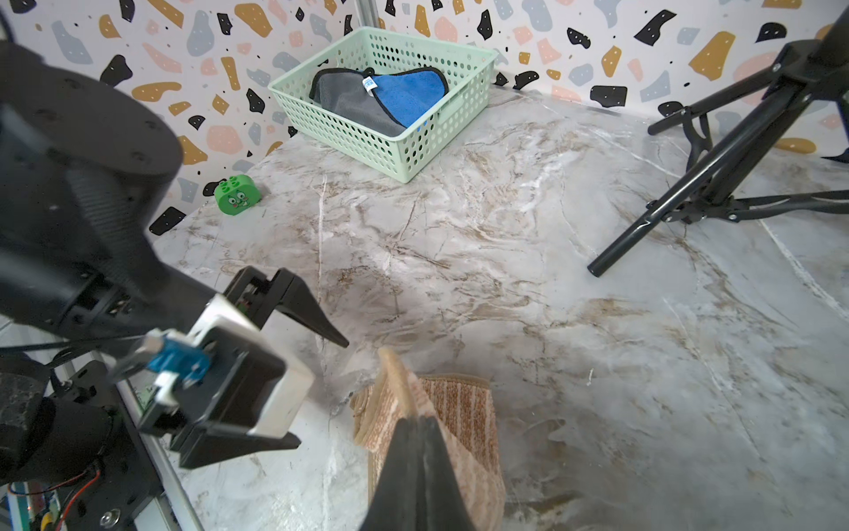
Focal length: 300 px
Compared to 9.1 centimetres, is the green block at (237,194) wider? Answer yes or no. no
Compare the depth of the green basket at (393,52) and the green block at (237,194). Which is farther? green basket
